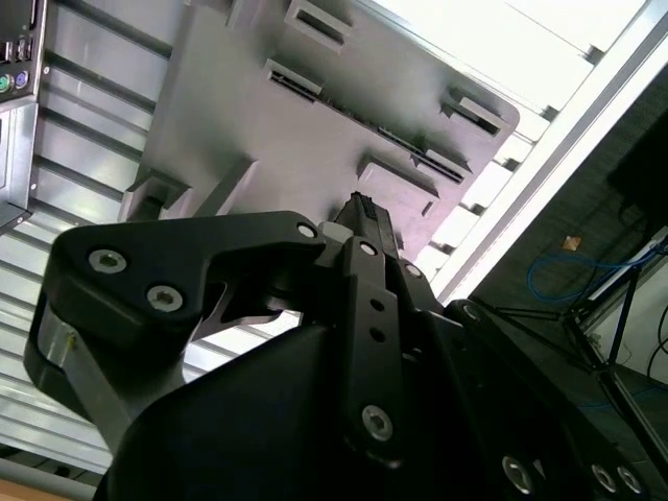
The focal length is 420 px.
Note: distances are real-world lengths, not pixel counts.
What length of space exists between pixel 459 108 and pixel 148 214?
222 mm

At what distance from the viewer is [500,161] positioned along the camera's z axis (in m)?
0.288

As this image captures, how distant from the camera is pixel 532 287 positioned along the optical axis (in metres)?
1.280

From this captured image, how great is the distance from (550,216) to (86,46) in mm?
1178

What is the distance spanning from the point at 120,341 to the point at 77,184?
0.984ft

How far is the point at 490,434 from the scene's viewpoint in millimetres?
72

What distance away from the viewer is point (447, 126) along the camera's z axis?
0.888 feet

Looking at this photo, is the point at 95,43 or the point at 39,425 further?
the point at 39,425

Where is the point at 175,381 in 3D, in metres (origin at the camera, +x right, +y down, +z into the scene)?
(-0.029, 0.025, 0.075)

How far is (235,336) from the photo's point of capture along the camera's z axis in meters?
0.389

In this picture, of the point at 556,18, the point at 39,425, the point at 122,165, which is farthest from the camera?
the point at 39,425

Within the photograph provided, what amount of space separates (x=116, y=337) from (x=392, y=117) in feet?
0.771

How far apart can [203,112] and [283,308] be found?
205 mm

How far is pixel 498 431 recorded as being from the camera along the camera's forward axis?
0.242ft

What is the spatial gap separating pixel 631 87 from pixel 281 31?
0.723 feet

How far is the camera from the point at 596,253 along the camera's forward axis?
1.202 m

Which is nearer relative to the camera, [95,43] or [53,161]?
[95,43]

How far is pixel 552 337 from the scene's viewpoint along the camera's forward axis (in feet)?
4.329

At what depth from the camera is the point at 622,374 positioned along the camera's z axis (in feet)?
4.255

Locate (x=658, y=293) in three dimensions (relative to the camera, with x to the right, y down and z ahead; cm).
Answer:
(89.2, 12.8, 112.1)

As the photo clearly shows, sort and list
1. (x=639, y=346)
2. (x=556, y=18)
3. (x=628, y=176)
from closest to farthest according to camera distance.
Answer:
(x=556, y=18), (x=628, y=176), (x=639, y=346)

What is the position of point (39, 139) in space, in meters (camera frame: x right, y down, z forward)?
(-0.215, -0.079, 0.299)

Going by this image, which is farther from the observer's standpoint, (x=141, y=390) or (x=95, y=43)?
(x=95, y=43)
